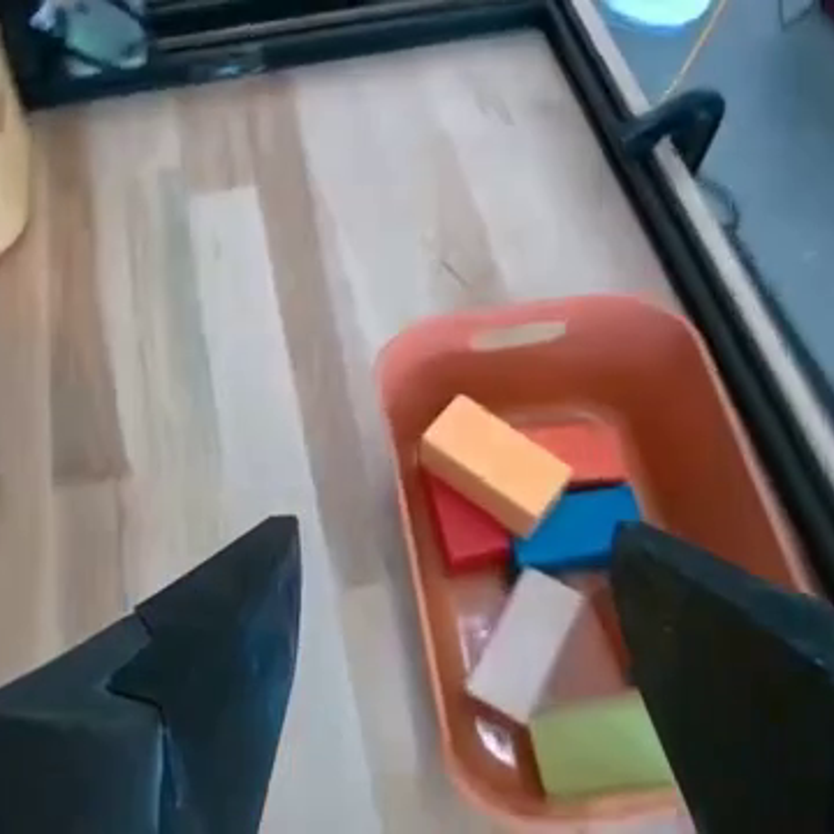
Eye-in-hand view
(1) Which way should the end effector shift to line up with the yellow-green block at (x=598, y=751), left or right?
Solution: Right, I think.
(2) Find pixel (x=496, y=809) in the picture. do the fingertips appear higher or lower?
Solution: The fingertips are higher in the picture.
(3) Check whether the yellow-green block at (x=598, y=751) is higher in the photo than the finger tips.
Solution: No.
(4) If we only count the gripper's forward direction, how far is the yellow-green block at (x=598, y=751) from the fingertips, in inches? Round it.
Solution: The yellow-green block at (x=598, y=751): 5in.
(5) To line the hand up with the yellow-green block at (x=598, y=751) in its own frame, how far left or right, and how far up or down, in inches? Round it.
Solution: The gripper should go 3in right and 6in down.
